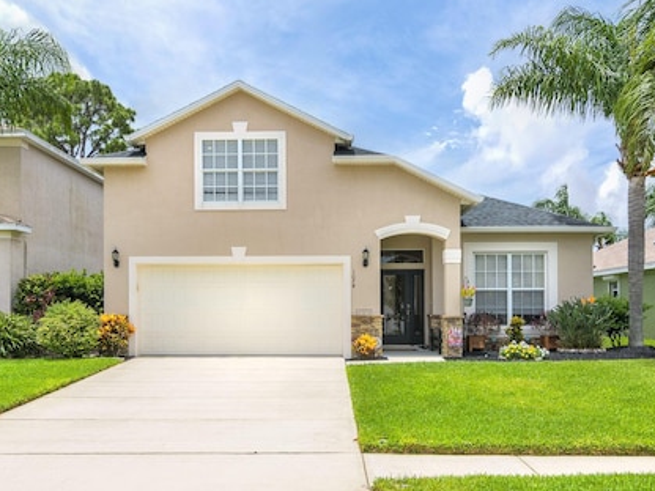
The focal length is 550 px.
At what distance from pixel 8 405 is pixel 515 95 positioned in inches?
512

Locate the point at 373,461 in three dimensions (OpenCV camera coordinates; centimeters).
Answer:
(48, 223, 564)

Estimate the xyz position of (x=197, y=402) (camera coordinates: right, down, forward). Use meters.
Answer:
(-2.07, 2.50, 8.72)

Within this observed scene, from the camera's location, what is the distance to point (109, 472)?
17.7 ft

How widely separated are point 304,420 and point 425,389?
2.53m

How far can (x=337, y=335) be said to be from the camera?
13872 millimetres

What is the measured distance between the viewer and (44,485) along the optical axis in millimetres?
5038

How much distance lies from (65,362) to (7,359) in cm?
181

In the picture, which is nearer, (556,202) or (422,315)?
(422,315)

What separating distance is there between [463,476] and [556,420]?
2.45 metres

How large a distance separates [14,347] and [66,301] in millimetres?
1839

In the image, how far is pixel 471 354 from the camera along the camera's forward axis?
13900 millimetres

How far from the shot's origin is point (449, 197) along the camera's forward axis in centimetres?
1385

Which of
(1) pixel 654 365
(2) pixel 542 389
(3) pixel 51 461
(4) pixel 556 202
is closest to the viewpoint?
(3) pixel 51 461

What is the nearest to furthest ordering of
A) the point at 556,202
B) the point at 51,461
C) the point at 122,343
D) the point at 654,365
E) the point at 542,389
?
the point at 51,461
the point at 542,389
the point at 654,365
the point at 122,343
the point at 556,202

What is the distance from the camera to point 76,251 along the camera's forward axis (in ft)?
65.2

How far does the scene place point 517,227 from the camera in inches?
581

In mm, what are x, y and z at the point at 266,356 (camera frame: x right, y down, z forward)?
(-1529, 2809, 13868)

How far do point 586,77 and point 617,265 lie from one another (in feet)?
37.9

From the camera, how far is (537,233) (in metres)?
14.9

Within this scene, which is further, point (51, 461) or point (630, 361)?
point (630, 361)

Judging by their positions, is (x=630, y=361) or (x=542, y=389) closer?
(x=542, y=389)

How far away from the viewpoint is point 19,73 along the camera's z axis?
14.3 meters
